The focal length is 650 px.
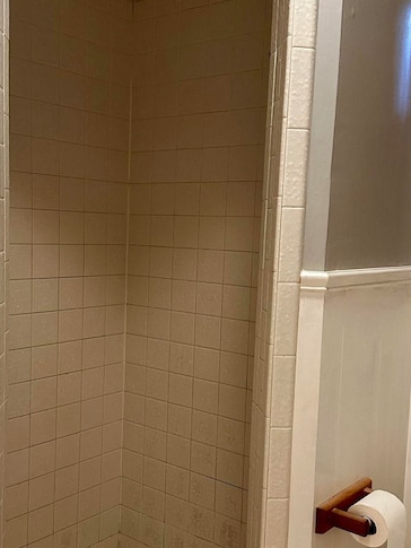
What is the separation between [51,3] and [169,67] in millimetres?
465

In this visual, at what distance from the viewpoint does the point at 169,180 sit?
2.43 m

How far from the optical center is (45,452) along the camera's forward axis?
7.52 feet

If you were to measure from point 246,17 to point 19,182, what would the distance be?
926 mm

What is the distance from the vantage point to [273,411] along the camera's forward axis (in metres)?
1.48

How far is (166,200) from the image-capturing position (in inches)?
96.2

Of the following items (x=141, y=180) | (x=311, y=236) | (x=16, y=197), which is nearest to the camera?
(x=311, y=236)

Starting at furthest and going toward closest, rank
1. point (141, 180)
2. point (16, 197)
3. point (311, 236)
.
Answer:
point (141, 180), point (16, 197), point (311, 236)

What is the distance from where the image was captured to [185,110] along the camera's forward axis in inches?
94.1

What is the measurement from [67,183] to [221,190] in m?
0.54

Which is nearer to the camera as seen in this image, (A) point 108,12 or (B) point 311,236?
(B) point 311,236

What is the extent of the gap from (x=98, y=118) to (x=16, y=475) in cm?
130

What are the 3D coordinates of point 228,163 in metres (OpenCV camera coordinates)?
(0.08, -0.38, 2.28)

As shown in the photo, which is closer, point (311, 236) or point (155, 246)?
point (311, 236)

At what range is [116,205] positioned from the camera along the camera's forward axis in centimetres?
251

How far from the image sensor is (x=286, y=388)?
148cm

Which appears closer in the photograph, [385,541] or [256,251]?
[385,541]

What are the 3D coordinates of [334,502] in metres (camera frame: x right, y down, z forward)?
(0.30, 0.54, 1.53)

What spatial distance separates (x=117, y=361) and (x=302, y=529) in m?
1.25

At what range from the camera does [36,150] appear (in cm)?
219

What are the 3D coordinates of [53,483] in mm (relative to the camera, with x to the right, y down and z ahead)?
(-552, 759, 2323)

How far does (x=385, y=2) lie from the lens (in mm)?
1568

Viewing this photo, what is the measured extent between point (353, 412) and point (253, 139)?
3.33ft
